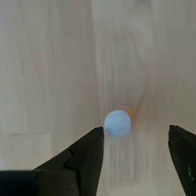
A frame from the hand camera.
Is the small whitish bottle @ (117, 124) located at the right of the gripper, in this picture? No
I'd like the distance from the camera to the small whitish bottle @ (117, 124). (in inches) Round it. 4
